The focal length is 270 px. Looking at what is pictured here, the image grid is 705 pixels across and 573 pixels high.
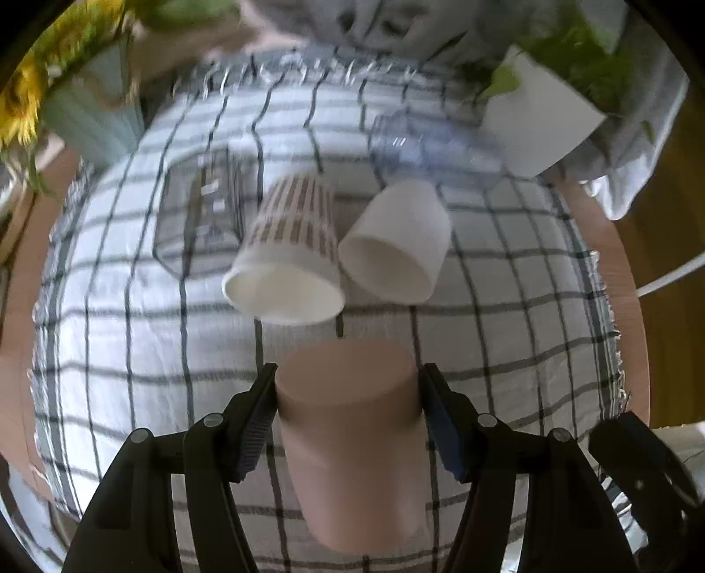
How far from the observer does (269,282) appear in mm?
146

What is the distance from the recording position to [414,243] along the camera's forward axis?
0.149m

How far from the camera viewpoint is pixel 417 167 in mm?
244

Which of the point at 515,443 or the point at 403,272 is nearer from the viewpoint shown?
the point at 515,443

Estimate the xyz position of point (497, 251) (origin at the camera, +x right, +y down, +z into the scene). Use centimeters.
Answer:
(14.2, -4.6, 23.1)

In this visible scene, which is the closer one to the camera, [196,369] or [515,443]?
[515,443]

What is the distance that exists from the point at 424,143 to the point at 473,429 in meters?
0.233

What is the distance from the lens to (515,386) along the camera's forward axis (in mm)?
192

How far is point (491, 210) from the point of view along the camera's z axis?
0.247 m

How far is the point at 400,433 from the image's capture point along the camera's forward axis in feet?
0.293

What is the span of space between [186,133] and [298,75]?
0.173 meters

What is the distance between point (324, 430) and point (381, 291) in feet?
0.415

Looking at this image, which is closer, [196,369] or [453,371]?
[196,369]

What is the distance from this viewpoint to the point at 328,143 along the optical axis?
248 millimetres

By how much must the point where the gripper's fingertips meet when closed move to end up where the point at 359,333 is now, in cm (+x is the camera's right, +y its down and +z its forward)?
(0.7, -1.1, 6.1)

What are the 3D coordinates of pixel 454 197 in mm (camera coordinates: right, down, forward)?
(106, -103, 245)

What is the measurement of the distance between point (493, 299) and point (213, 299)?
230 millimetres

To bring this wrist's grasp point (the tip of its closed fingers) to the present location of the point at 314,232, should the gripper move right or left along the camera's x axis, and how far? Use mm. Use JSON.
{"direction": "left", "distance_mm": 19}

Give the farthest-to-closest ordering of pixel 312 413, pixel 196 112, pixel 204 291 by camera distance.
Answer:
1. pixel 196 112
2. pixel 204 291
3. pixel 312 413

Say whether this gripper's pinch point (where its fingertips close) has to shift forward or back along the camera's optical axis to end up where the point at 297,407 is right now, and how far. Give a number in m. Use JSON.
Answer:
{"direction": "back", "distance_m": 0.041}

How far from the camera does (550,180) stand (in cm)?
28.5

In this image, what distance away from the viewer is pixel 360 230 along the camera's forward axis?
0.507ft

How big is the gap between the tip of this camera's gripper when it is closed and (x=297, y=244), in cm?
6.8

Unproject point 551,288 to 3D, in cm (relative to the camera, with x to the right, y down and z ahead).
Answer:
(21.3, -1.1, 22.7)

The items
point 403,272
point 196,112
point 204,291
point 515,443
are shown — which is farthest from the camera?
point 196,112

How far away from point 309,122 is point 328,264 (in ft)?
0.710

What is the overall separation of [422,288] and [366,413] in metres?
0.098
